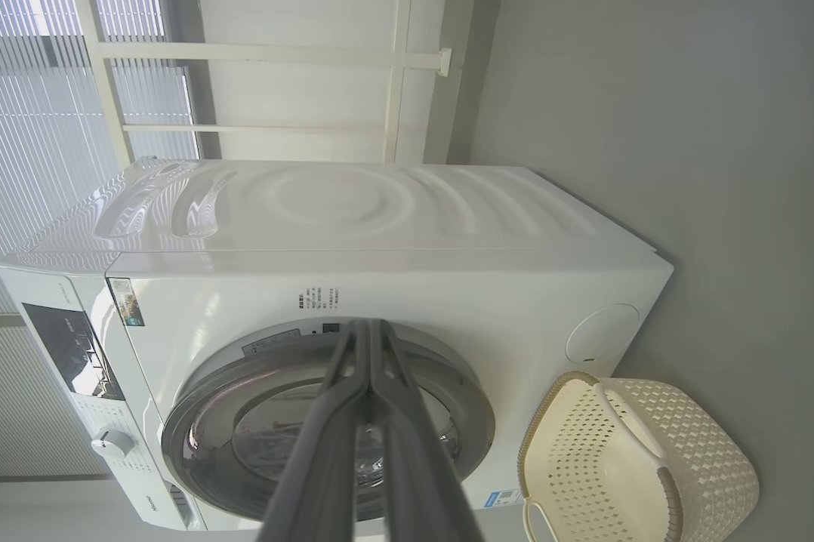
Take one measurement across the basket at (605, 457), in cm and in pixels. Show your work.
Actual size ≈ 30.4 cm
Opposite edges: (519, 457), (744, 457)
Apparent size = 744 - 519 = 225 px
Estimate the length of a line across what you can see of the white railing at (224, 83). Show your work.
Actual size ≈ 90.7 cm
Opposite edges: (95, 83), (402, 83)
Apparent size = 402 - 95 = 307 px
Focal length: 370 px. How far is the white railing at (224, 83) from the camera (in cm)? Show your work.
Distance = focal length × actual size / apparent size = 370 × 90.7 / 307 = 109.3 cm
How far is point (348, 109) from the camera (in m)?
1.248
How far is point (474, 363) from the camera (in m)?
0.526
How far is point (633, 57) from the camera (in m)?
0.550
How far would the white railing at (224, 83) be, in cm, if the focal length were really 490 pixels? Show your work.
Distance = focal length × actual size / apparent size = 490 × 90.7 / 307 = 144.8 cm
